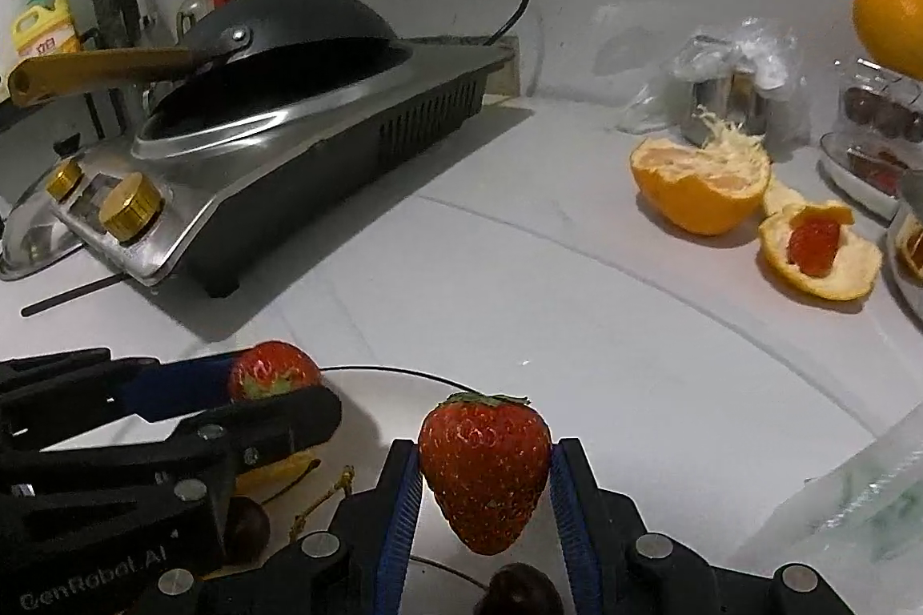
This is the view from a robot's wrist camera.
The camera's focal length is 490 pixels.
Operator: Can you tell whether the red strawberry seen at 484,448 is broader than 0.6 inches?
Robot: Yes
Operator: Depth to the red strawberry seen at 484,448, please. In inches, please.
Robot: The depth of the red strawberry seen at 484,448 is 4.3 inches.
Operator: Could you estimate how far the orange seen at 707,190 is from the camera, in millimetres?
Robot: The depth of the orange seen at 707,190 is 259 millimetres.
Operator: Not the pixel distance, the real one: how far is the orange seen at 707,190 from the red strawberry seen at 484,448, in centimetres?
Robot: A straight line from the orange seen at 707,190 to the red strawberry seen at 484,448 would be 22.4 centimetres long.
